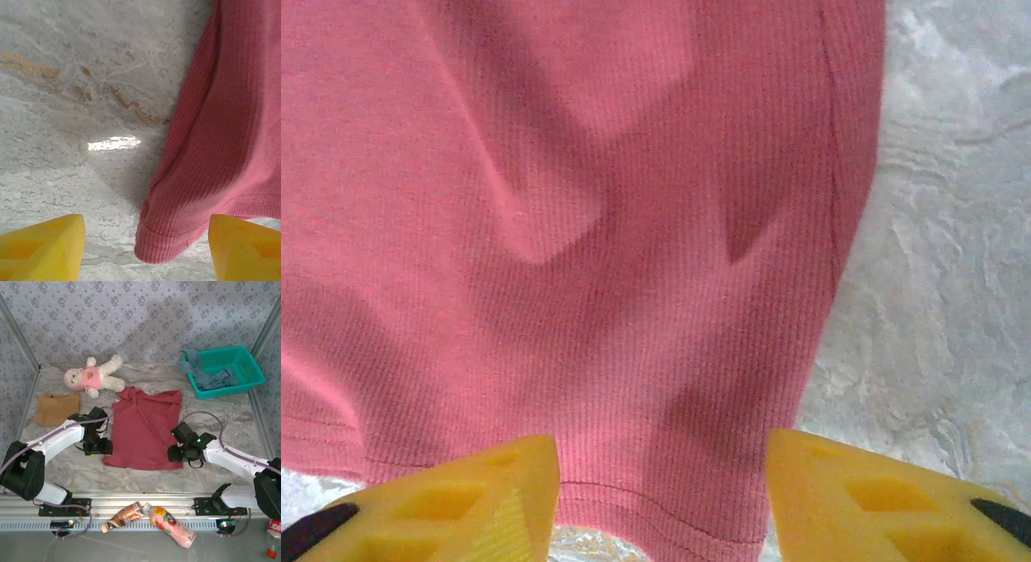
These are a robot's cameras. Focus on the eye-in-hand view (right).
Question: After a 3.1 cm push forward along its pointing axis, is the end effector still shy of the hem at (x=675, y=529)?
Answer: no

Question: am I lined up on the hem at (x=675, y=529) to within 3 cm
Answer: no

